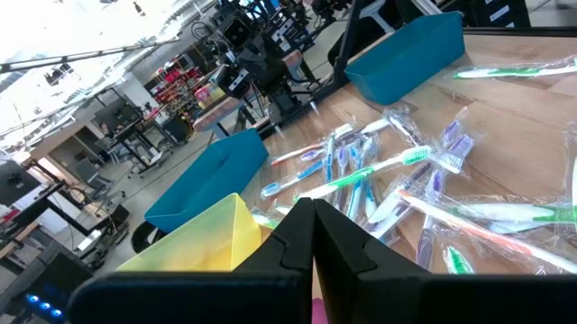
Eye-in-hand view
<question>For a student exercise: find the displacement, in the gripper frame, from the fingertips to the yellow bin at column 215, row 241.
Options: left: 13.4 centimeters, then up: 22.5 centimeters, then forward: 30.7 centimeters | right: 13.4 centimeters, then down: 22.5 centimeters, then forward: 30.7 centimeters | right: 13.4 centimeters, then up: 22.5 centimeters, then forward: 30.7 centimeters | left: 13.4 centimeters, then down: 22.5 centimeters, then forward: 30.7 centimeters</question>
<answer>left: 13.4 centimeters, then down: 22.5 centimeters, then forward: 30.7 centimeters</answer>
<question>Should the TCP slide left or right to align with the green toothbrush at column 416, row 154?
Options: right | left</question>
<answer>right</answer>
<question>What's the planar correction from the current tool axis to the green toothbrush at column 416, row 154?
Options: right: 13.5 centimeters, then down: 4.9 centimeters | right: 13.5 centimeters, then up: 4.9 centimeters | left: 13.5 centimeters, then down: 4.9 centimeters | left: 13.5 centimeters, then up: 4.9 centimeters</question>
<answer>right: 13.5 centimeters, then down: 4.9 centimeters</answer>
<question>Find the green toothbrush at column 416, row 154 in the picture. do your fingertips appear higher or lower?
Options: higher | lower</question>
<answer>lower</answer>
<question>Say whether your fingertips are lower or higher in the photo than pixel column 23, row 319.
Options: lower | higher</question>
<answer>higher</answer>
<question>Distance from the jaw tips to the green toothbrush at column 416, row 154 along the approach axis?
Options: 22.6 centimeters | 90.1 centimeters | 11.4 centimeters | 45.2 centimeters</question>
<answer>22.6 centimeters</answer>
